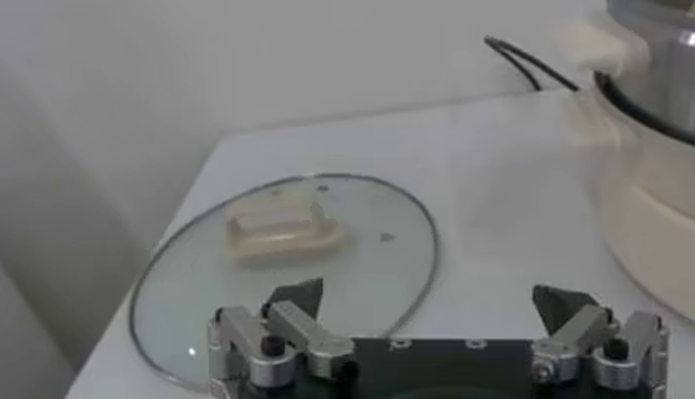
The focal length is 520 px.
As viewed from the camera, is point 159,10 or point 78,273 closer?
point 159,10

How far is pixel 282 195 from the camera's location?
20.70 inches

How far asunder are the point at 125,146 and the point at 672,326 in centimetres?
73.2

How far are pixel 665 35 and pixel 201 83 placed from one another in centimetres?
60.3

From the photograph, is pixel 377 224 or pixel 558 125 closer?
pixel 377 224

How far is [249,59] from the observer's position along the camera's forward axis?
70.8 centimetres

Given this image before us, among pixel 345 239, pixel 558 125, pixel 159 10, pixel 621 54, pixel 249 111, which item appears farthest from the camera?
pixel 249 111

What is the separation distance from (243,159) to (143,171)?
21.1 cm

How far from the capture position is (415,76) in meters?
0.70

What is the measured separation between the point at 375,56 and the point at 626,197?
41.1 cm

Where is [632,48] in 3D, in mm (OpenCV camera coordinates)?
(169, -89, 287)

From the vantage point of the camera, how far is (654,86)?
0.29 metres

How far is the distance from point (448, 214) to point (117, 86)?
505 millimetres

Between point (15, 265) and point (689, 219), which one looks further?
point (15, 265)

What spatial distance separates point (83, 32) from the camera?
70.5 centimetres

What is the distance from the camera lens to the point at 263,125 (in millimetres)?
762

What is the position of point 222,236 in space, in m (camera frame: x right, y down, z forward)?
(-0.126, 0.037, 0.554)

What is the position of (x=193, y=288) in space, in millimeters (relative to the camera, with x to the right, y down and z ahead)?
(-138, 80, 495)

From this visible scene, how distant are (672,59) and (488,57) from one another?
1.387 feet

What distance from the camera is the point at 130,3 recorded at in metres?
0.68

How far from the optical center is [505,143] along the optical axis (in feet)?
1.98

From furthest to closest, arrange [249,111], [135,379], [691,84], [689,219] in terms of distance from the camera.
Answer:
[249,111]
[135,379]
[689,219]
[691,84]

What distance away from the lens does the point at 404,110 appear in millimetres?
729
